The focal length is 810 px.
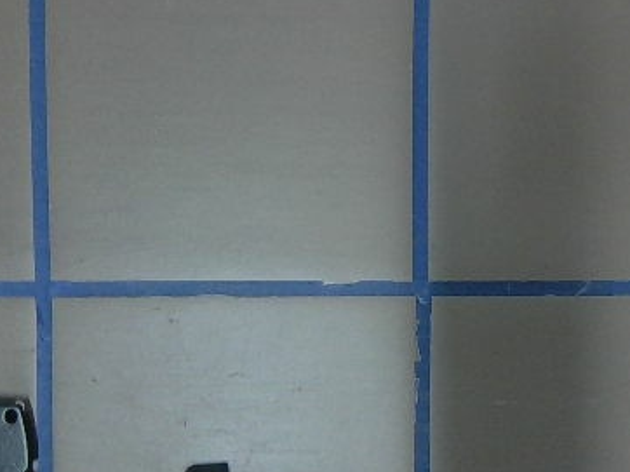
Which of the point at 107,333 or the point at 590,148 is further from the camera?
the point at 107,333

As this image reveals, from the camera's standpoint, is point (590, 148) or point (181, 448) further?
point (181, 448)

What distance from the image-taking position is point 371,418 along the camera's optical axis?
526mm

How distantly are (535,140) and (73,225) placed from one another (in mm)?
297

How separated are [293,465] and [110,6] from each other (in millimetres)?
314

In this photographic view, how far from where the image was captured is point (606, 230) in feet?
1.639

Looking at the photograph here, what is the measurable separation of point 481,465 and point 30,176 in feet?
1.119

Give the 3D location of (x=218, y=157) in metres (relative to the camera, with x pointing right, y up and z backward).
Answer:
(-0.061, 0.050, -0.520)

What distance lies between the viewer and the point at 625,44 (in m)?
0.487

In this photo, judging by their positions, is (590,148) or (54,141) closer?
(590,148)

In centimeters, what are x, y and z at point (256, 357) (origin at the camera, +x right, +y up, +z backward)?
(-3.6, -7.7, -53.0)

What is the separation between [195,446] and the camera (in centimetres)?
53.9

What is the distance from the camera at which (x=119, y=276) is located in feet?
1.749

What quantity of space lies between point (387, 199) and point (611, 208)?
5.66 inches

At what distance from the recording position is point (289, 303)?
524 millimetres

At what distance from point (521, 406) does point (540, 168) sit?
15.4cm

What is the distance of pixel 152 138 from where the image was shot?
0.523 meters

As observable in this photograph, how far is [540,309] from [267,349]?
0.177 metres

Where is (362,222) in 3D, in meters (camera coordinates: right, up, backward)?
(0.031, 0.009, -0.515)

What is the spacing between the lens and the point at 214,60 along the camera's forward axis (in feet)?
1.685

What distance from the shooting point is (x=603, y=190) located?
1.632 feet
